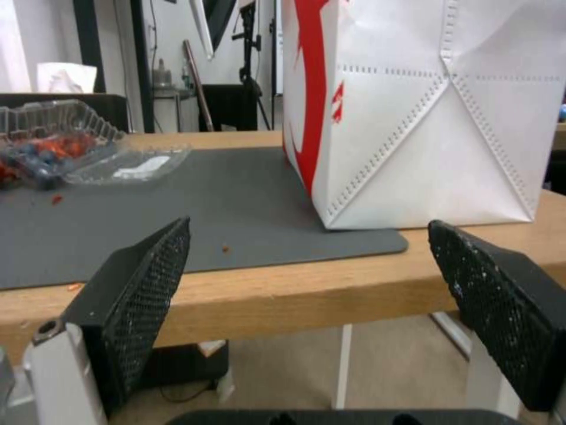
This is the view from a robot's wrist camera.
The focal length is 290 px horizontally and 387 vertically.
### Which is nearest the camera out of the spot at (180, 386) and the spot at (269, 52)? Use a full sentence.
For the spot at (180, 386) versus the spot at (269, 52), closer to the camera is the spot at (180, 386).

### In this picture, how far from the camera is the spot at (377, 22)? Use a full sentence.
The camera sees the spot at (377, 22) at a depth of 20 cm.

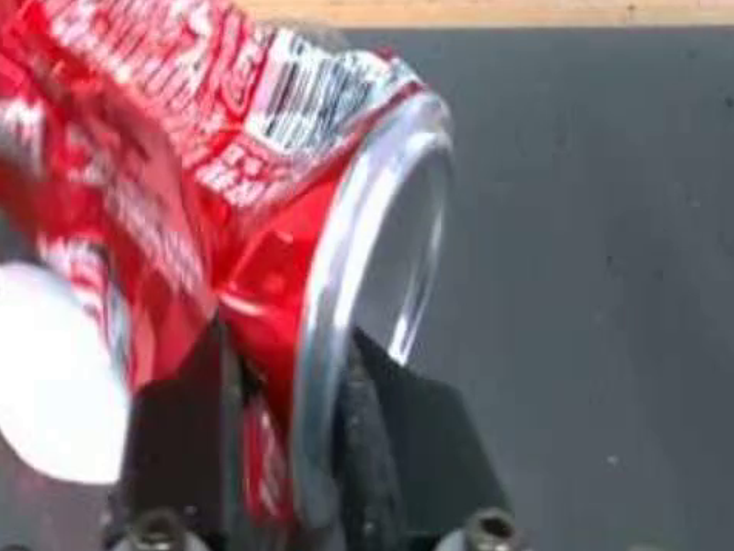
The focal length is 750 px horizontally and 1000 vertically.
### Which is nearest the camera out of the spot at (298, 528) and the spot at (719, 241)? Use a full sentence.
For the spot at (298, 528) versus the spot at (719, 241), closer to the camera is the spot at (298, 528).

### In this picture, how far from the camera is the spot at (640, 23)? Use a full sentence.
The camera sees the spot at (640, 23) at a depth of 30 cm.

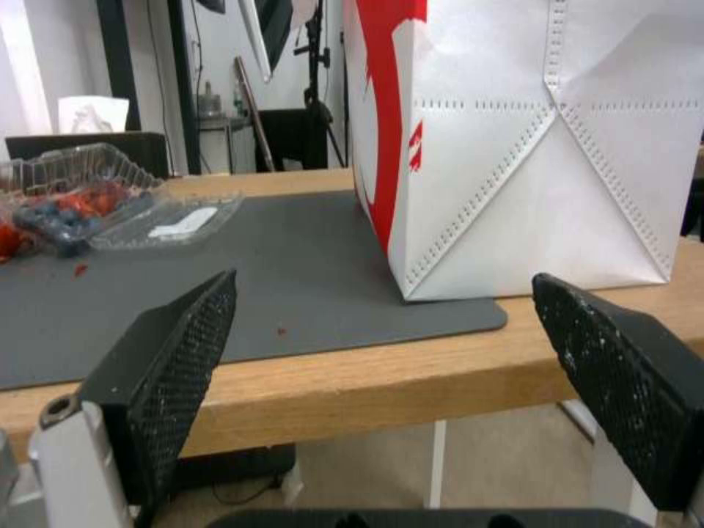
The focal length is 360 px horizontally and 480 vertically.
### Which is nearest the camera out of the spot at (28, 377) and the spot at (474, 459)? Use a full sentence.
For the spot at (28, 377) versus the spot at (474, 459), closer to the camera is the spot at (28, 377).

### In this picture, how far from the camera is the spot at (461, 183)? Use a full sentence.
The camera sees the spot at (461, 183) at a depth of 22 cm.

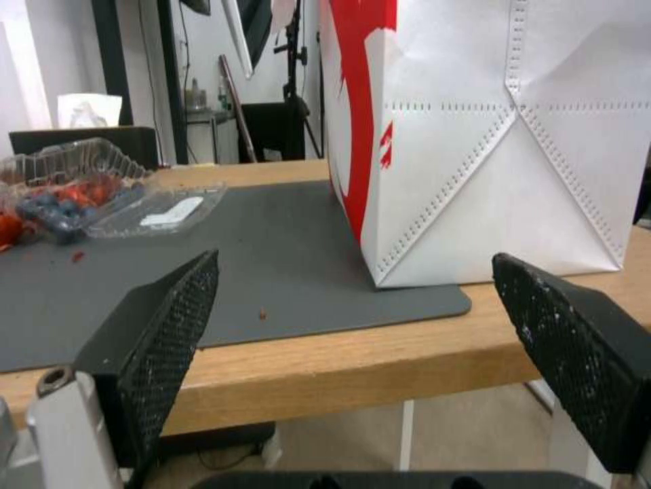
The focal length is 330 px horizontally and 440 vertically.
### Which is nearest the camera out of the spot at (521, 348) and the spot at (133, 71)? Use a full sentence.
For the spot at (521, 348) versus the spot at (133, 71), closer to the camera is the spot at (521, 348).

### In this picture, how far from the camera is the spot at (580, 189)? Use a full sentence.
The camera sees the spot at (580, 189) at a depth of 23 cm.

